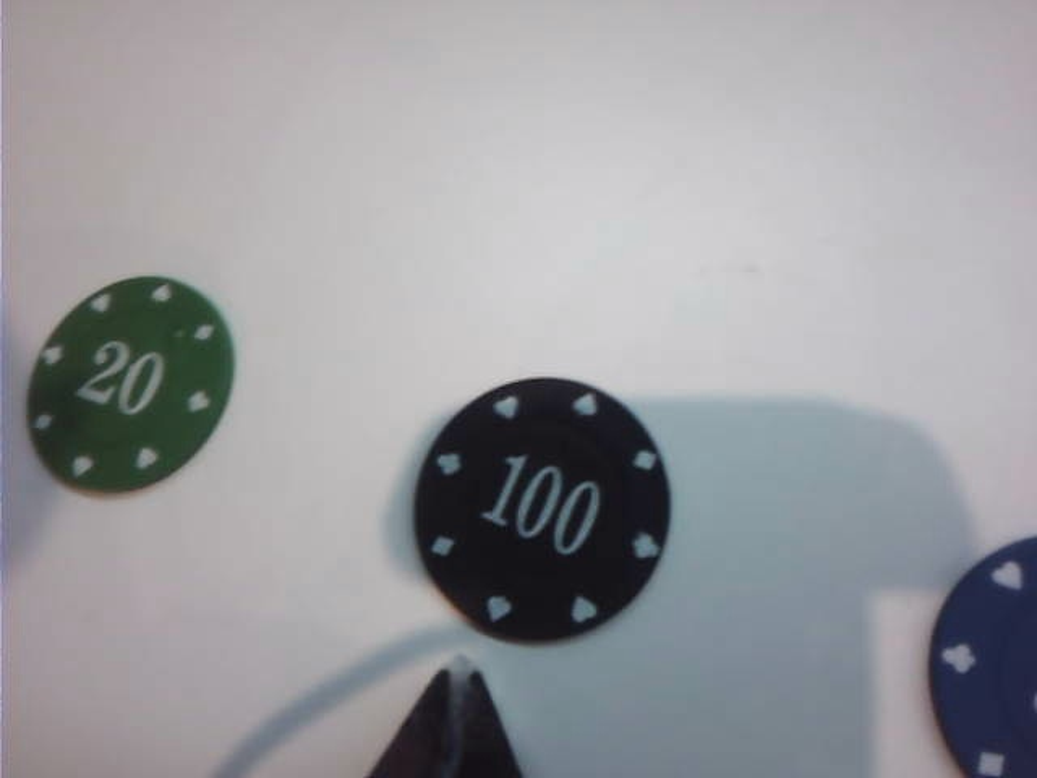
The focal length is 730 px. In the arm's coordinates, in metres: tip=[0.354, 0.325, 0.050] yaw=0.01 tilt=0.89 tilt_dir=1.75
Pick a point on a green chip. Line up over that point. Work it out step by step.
Green chip: pixel (135, 371)
Spot straight below the gripper: (481, 669)
Error right in the image ≈ -0.064 m
Error up in the image ≈ 0.047 m
Image right, in the arm's axes = (cos(yaw), sin(yaw)) = (cos(0.01), sin(0.01)) = (1.000, 0.010)
Image up, in the arm's axes = (-sin(yaw), cos(yaw)) = (-0.010, 1.000)
Move = error right * image right + error up * image up = -0.064 * (1.000, 0.010) + 0.047 * (-0.010, 1.000) = (-0.064, 0.046) m
New position = tip + move = (0.354, 0.325) + (-0.064, 0.046) = (0.290, 0.371) m
Length of the move = sqrt((-0.064)^2 + 0.046^2) = 0.079 m
Lined up to begin with (within 0.02 m)? 0.079 >= 0.02, so no
